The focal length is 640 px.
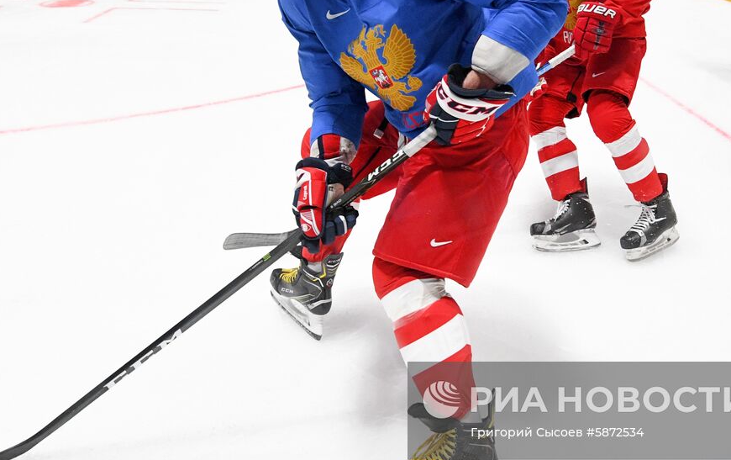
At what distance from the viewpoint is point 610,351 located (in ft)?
6.47

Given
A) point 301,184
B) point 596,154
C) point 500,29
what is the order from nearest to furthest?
point 500,29
point 301,184
point 596,154

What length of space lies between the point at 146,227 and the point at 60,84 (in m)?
2.32

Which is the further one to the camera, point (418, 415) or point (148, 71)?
point (148, 71)

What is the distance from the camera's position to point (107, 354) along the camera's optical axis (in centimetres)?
202

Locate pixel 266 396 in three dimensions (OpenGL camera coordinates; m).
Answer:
(-0.27, -0.46, -1.84)

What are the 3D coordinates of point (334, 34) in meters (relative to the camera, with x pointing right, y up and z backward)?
(-0.07, 0.48, -1.54)

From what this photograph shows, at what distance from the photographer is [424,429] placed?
5.64 feet

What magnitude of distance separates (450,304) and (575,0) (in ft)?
5.30

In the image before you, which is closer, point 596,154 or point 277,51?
point 596,154

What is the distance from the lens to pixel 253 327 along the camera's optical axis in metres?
2.13

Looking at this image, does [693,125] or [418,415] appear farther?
[693,125]

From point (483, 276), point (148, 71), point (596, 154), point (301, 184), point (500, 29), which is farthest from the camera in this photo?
point (148, 71)

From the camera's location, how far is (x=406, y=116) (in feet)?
5.45

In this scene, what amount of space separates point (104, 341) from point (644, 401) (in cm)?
161

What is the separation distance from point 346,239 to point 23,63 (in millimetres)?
3847

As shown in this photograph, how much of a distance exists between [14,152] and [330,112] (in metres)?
2.37

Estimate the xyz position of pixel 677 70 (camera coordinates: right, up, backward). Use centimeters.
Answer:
(252, 128, -494)

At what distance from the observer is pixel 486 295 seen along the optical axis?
7.42ft

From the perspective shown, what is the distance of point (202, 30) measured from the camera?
608 centimetres

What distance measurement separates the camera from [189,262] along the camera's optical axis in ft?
8.18

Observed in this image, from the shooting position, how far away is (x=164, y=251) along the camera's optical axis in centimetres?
256

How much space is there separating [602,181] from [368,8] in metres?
2.10
